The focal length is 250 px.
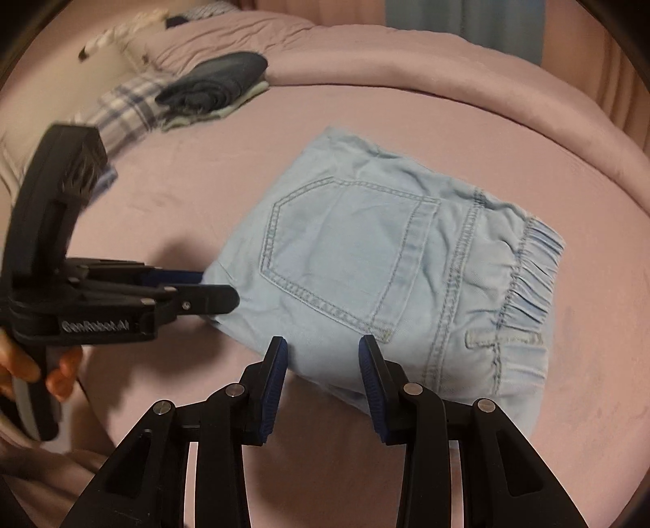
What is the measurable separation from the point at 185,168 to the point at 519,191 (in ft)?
1.400

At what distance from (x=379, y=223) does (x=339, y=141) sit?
104 mm

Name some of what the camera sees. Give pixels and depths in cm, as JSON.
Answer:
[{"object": "bed", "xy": [406, 102], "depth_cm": 34.3}]

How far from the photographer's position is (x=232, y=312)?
15.6 cm

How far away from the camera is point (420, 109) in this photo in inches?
12.70

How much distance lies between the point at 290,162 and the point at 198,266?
0.497 ft

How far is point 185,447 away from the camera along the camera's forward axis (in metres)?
0.060

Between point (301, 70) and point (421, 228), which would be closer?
point (421, 228)

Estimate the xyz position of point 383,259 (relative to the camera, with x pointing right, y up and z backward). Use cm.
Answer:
(3.5, 1.1, -15.0)

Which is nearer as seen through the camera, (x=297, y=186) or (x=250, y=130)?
(x=297, y=186)

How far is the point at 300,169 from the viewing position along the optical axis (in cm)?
20.1

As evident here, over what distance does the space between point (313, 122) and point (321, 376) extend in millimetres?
337

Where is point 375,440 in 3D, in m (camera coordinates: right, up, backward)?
(0.027, -0.087, -0.112)

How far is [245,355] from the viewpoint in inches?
5.74

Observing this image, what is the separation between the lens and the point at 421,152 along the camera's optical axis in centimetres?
24.9

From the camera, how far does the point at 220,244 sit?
0.658ft

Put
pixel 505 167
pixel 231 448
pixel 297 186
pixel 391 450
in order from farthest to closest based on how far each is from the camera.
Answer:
pixel 505 167 > pixel 297 186 > pixel 391 450 > pixel 231 448

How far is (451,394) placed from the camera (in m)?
0.102
